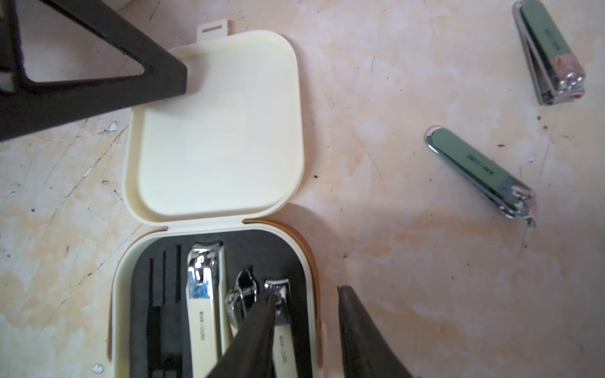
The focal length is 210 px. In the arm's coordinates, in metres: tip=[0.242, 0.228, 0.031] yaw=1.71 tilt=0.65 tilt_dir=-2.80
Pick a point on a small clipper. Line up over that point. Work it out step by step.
Small clipper: at (284, 340)
Going straight down, the gripper lands at: (306, 301)
Gap right in the image ≈ -0.012 m
Gap up in the image ≈ -0.018 m
Image right, in the arm's axes = (cos(yaw), sin(yaw)) = (cos(1.71), sin(1.71)) = (-0.139, 0.990)
Image up, in the arm's axes = (-sin(yaw), cos(yaw)) = (-0.990, -0.139)
Move = gap right × image right + gap up × image up = -0.012 × (-0.139, 0.990) + (-0.018) × (-0.990, -0.139) = (0.019, -0.009) m
New position = tip + move = (0.242, 0.228) + (0.019, -0.009) = (0.261, 0.219) m
Distance to move = √(0.019² + (-0.009)²) = 0.021 m
Lined up to begin with (within 0.02 m)? 0.021 ≥ 0.02, so no
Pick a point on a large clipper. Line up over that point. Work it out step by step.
Large clipper: at (204, 294)
Going straight down, the gripper lands at: (306, 301)
Gap right in the image ≈ -0.052 m
Gap up in the image ≈ 0.002 m
Image right, in the arm's axes = (cos(yaw), sin(yaw)) = (cos(1.71), sin(1.71)) = (-0.139, 0.990)
Image up, in the arm's axes = (-sin(yaw), cos(yaw)) = (-0.990, -0.139)
Move = gap right × image right + gap up × image up = -0.052 × (-0.139, 0.990) + 0.002 × (-0.990, -0.139) = (0.005, -0.052) m
New position = tip + move = (0.242, 0.228) + (0.005, -0.052) = (0.247, 0.176) m
Distance to move = √(0.005² + (-0.052)²) = 0.052 m
Lined up to begin with (within 0.02 m)? 0.052 ≥ 0.02, so no
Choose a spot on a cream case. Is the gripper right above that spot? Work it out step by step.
Cream case: at (118, 294)
Going straight down, the gripper lands at: (306, 301)
Gap right in the image ≈ -0.104 m
Gap up in the image ≈ -0.002 m
Image right, in the arm's axes = (cos(yaw), sin(yaw)) = (cos(1.71), sin(1.71)) = (-0.139, 0.990)
Image up, in the arm's axes = (-sin(yaw), cos(yaw)) = (-0.990, -0.139)
Move = gap right × image right + gap up × image up = -0.104 × (-0.139, 0.990) + (-0.002) × (-0.990, -0.139) = (0.016, -0.103) m
New position = tip + move = (0.242, 0.228) + (0.016, -0.103) = (0.258, 0.125) m
Distance to move = √(0.016² + (-0.103)²) = 0.104 m
Lined up (within 0.02 m)? 0.104 ≥ 0.02, so no
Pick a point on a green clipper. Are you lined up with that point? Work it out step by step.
Green clipper: at (481, 170)
Going straight down, the gripper lands at: (306, 301)
Gap right in the image ≈ 0.087 m
Gap up in the image ≈ 0.059 m
Image right, in the arm's axes = (cos(yaw), sin(yaw)) = (cos(1.71), sin(1.71)) = (-0.139, 0.990)
Image up, in the arm's axes = (-sin(yaw), cos(yaw)) = (-0.990, -0.139)
Move = gap right × image right + gap up × image up = 0.087 × (-0.139, 0.990) + 0.059 × (-0.990, -0.139) = (-0.071, 0.078) m
New position = tip + move = (0.242, 0.228) + (-0.071, 0.078) = (0.171, 0.306) m
Distance to move = √((-0.071)² + 0.078²) = 0.105 m
Lined up (within 0.02 m)? 0.105 ≥ 0.02, so no
